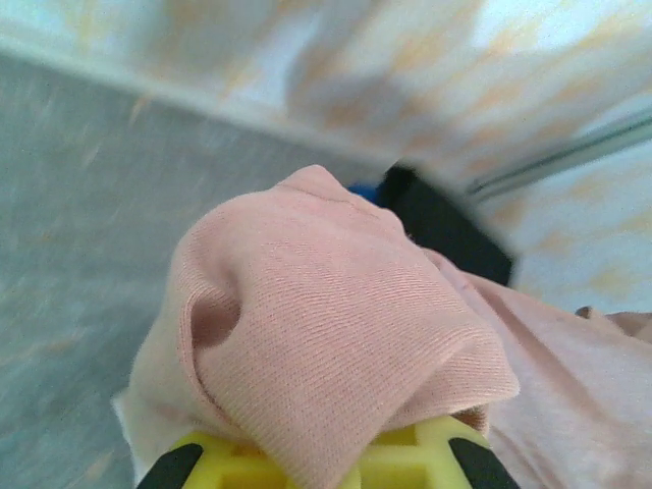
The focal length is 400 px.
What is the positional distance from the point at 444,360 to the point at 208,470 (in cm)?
4.2

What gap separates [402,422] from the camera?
6.9 cm

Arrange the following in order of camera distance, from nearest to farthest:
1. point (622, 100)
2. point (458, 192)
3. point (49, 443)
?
point (49, 443), point (622, 100), point (458, 192)

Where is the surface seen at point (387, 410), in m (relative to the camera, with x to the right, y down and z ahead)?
(0.010, 0.025, 0.061)

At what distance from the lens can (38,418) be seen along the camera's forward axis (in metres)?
0.296

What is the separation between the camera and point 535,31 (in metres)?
0.387

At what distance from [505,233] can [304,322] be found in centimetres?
70.6

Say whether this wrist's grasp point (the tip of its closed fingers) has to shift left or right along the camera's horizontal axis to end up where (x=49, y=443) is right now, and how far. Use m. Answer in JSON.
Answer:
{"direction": "left", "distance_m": 0.204}

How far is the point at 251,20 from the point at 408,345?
37.7 cm

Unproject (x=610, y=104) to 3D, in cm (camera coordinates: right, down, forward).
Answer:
(37.3, -18.2, 51.1)

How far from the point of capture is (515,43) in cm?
40.1

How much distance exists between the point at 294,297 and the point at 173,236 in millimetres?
343

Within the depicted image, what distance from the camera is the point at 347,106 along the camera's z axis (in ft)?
1.627

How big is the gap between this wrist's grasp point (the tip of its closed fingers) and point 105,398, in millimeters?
303

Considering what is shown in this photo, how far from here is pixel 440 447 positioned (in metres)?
0.061

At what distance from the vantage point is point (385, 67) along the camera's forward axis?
431 millimetres

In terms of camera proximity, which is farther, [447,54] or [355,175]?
[355,175]

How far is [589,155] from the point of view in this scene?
58.5 centimetres

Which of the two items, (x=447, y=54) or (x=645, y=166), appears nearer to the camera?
(x=447, y=54)

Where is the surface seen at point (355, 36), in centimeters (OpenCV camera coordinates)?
(3.3, -20.3, 38.5)

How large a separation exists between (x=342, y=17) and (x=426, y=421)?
1.241 ft

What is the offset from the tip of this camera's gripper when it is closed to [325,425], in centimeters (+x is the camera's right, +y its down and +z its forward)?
(-0.1, -0.9, -3.6)

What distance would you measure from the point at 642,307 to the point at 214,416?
24.71 inches

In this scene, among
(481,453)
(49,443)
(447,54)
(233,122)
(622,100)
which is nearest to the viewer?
(481,453)

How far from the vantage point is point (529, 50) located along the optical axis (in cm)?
41.2

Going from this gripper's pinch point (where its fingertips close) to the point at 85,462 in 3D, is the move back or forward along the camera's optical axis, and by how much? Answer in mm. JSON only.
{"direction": "forward", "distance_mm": 213}

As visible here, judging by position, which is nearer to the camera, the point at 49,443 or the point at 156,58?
the point at 49,443
